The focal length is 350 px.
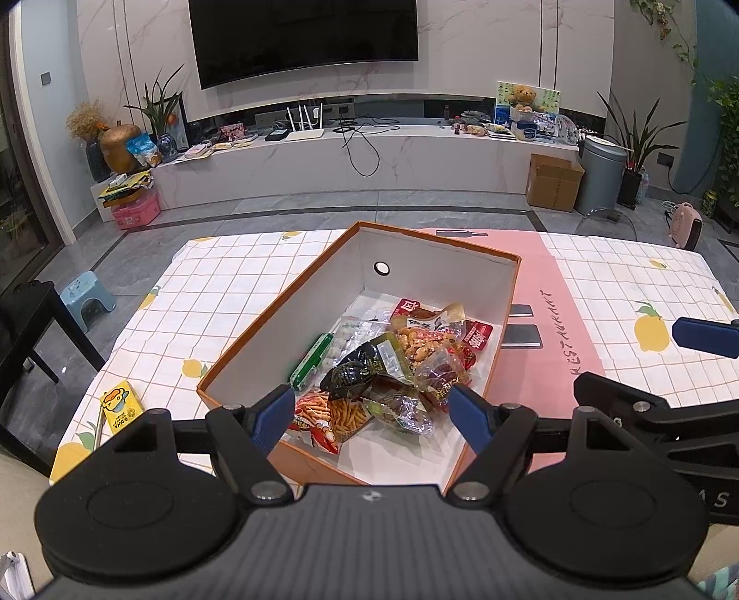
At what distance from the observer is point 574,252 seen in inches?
22.37

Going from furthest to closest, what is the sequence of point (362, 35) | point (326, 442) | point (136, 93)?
point (136, 93), point (362, 35), point (326, 442)

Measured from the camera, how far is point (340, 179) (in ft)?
5.652

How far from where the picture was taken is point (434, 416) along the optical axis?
0.335 meters

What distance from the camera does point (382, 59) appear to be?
1409 mm

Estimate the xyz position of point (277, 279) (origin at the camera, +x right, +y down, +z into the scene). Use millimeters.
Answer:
(-154, -45, 551)

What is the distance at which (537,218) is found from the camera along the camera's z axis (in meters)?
1.501

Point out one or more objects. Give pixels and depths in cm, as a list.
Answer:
- dark green pack [365, 365]: 34.9 cm
- orange box [259, 333]: 31.8 cm
- small yellow pack [121, 406]: 34.1 cm
- desk [222, 286]: 54.6 cm

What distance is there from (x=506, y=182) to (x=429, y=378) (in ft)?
5.463

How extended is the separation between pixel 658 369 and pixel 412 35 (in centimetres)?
172.5

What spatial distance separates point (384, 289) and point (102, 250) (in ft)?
6.604

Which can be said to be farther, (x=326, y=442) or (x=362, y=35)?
(x=362, y=35)

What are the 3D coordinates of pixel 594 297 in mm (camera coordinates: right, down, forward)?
(365, -17, 478)

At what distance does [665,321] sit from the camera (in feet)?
1.381

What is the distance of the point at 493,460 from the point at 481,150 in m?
1.786

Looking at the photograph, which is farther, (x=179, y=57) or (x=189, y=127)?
(x=189, y=127)

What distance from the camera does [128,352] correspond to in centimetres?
44.0

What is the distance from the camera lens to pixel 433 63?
147.6 centimetres
